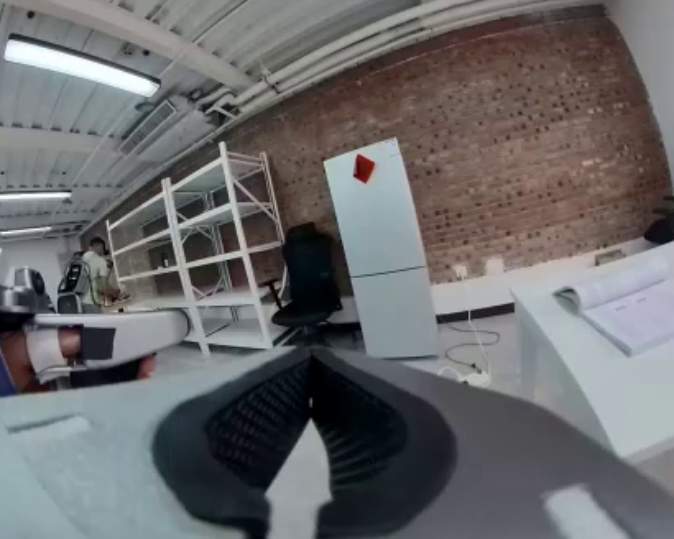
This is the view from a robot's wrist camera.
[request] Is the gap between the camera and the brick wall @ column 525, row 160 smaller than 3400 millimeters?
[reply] yes
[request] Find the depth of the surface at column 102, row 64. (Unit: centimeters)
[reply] 90.3 centimeters
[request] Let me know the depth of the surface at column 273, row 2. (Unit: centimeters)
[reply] 122.1 centimeters
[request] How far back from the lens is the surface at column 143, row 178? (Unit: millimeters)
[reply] 3288 millimeters
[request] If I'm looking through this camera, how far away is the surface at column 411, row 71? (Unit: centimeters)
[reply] 176.5 centimeters
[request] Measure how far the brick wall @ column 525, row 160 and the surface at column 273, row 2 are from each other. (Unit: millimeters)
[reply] 2417 millimeters
